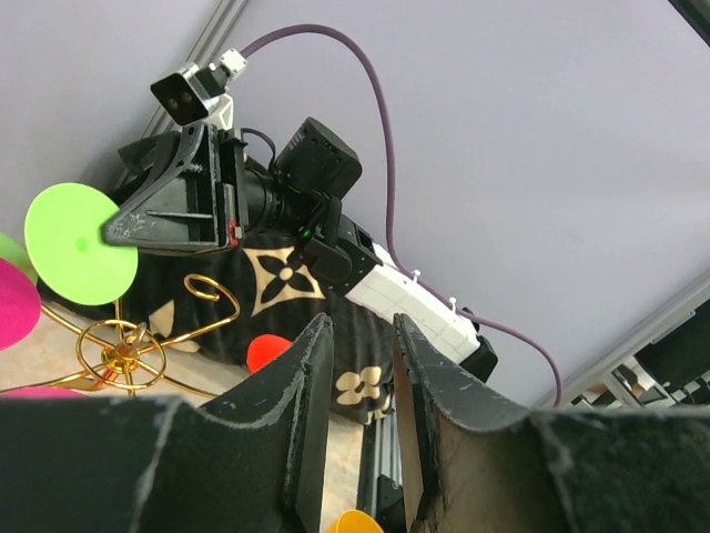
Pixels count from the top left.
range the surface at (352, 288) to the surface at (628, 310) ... 74.3 centimeters
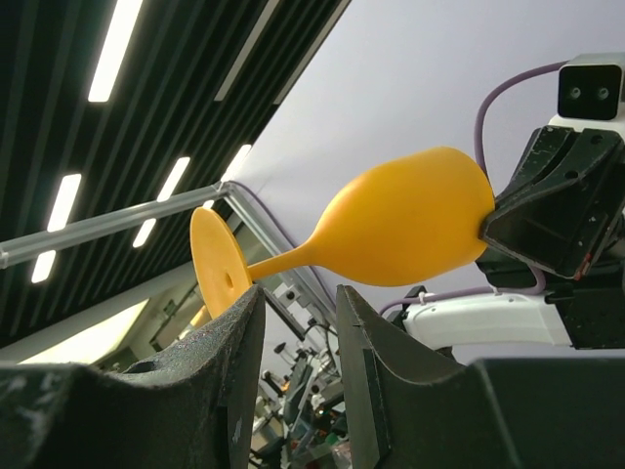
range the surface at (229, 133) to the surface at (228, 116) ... 21.4 centimeters
